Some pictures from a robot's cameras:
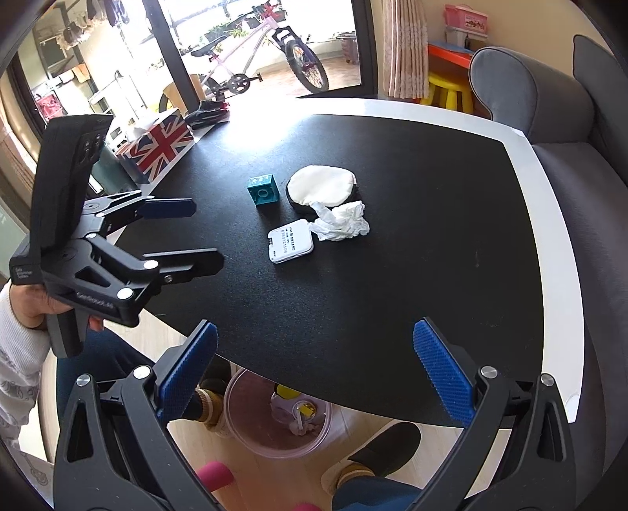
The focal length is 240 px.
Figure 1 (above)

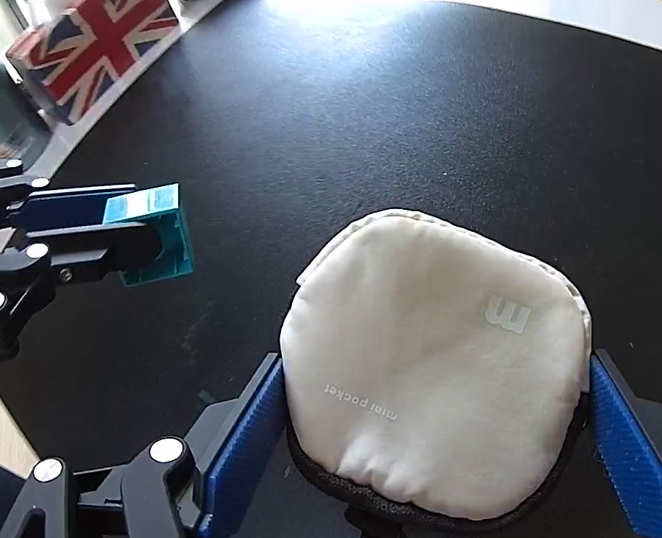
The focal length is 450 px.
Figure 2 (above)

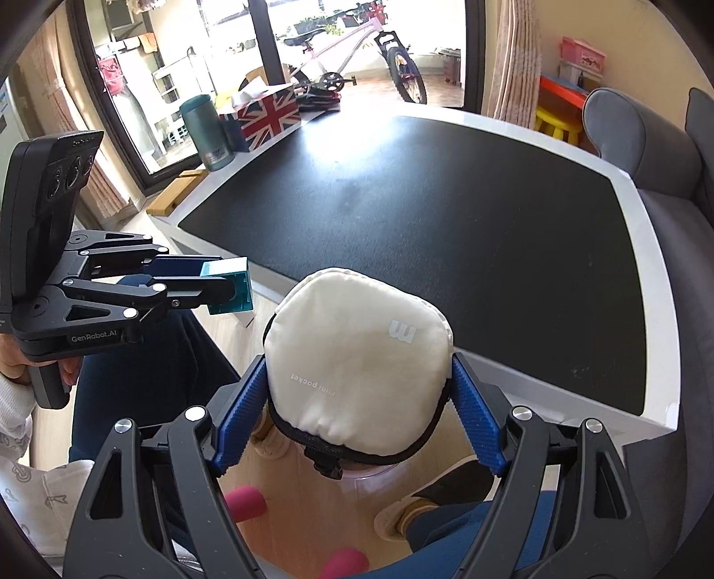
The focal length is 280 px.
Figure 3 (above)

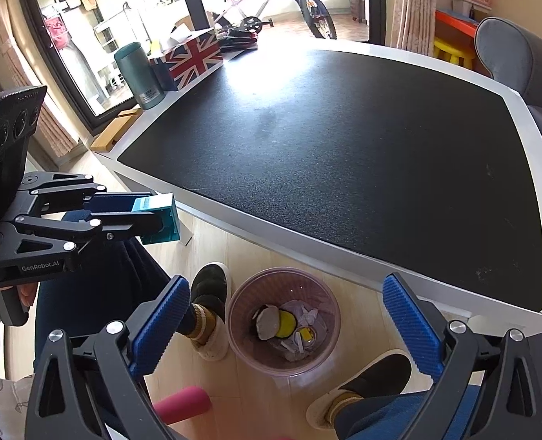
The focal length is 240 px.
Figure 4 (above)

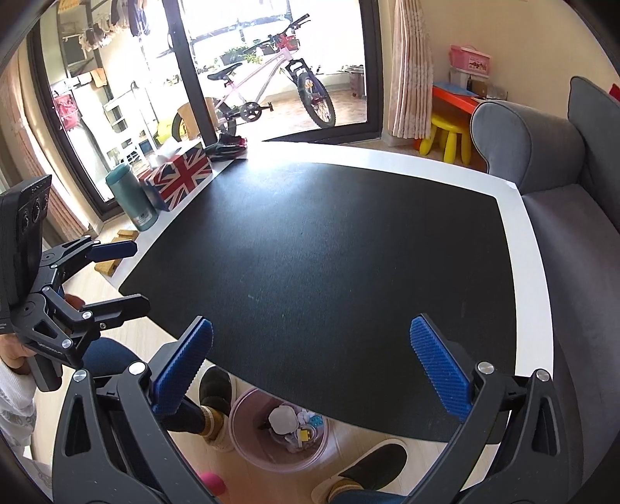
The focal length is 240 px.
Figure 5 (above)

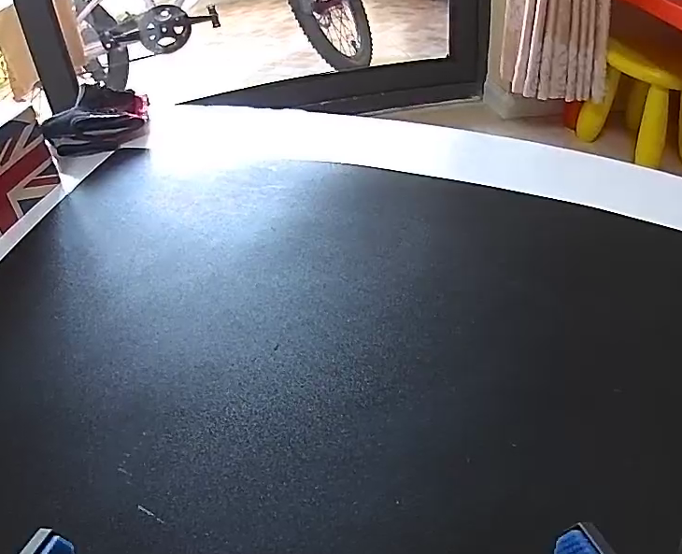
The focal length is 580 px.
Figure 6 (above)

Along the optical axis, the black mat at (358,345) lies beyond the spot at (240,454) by 5.3 centimeters.
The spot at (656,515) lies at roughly 24.5 centimeters from the camera.
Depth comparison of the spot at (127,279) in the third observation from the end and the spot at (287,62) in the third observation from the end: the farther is the spot at (287,62) in the third observation from the end.
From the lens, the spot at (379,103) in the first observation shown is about 42.3 centimeters away.
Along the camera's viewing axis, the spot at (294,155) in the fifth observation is 55.1 centimeters out.
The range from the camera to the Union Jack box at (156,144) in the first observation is 40.1 centimeters.
